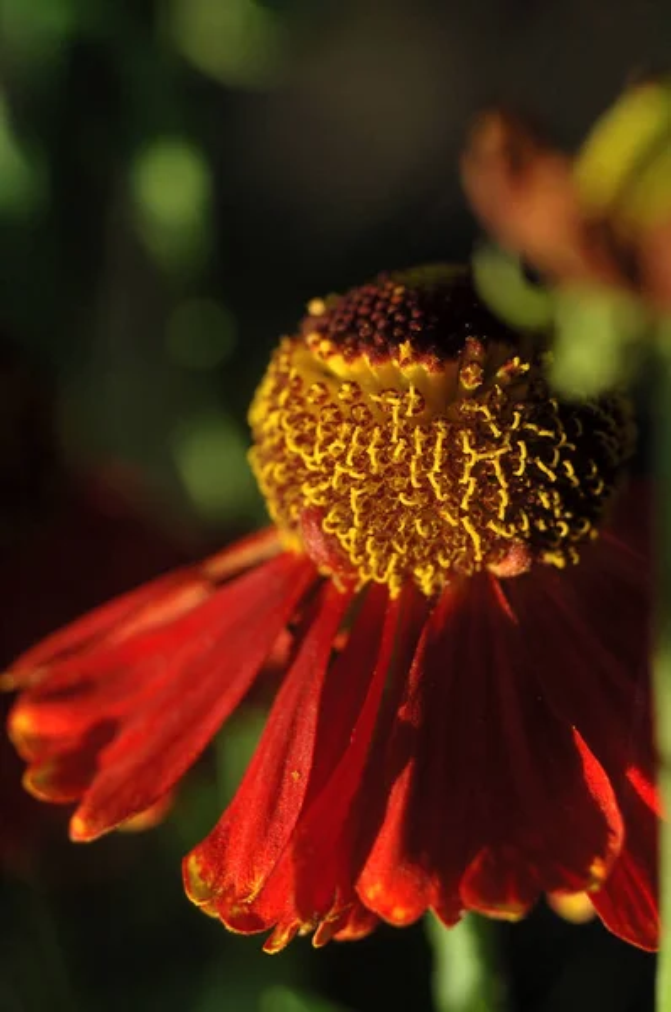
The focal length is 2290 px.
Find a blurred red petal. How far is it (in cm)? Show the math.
Location: (193, 690)
Opposite edges: (81, 839), (290, 555)
Apparent size = sqrt((290 - 81)^2 + (839 - 555)^2) = 353 px
True size: about 1.8 cm
Distance from the camera = focal length * true size / apparent size = 2290 * 1.8 / 353 = 11.7 cm
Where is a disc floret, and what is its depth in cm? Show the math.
Location: (429, 441)
Opposite edges: (260, 387), (611, 495)
Apparent size = sqrt((611 - 260)^2 + (495 - 387)^2) = 367 px
True size: about 1.8 cm
Distance from the camera = focal length * true size / apparent size = 2290 * 1.8 / 367 = 11.2 cm
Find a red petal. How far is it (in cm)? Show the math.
Location: (484, 780)
Opposite edges: (477, 581), (488, 911)
Apparent size = sqrt((488 - 477)^2 + (911 - 581)^2) = 330 px
True size: about 1.5 cm
Distance from the camera = focal length * true size / apparent size = 2290 * 1.5 / 330 = 10.4 cm
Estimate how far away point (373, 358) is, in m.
0.115
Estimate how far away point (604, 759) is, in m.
0.108
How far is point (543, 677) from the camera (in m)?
0.113
